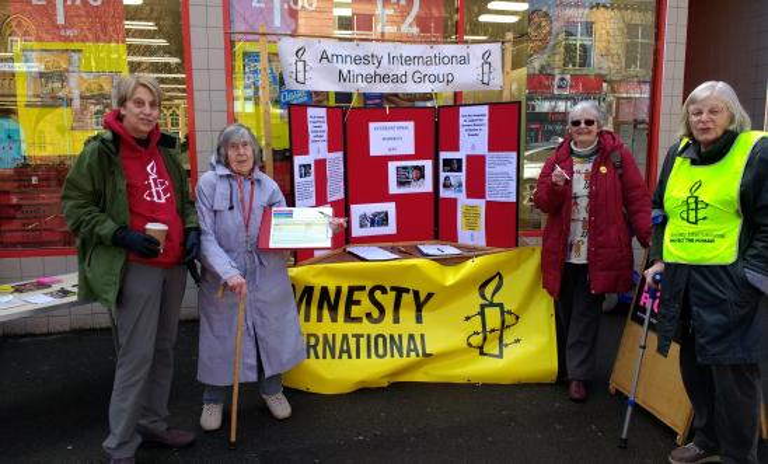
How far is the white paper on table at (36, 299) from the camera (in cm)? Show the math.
Edge pixels: (22, 300), (54, 298)
Real size ≈ 19.2 cm
Apparent size = sqrt((54 - 22)^2 + (300 - 298)^2) = 32 px
Focal length ≈ 610 px
Distance = focal length * real size / apparent size = 610 * 19.2 / 32 = 366.0 cm
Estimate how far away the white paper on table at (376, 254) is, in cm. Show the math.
Edge pixels: (345, 248), (400, 258)
Real size ≈ 39.6 cm
Apparent size = sqrt((400 - 345)^2 + (258 - 248)^2) = 56 px
Distance = focal length * real size / apparent size = 610 * 39.6 / 56 = 431.4 cm
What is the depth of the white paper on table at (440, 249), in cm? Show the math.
Edge pixels: (419, 250), (460, 250)
Real size ≈ 30.2 cm
Apparent size = 460 - 419 = 41 px
Distance = focal length * real size / apparent size = 610 * 30.2 / 41 = 449.3 cm
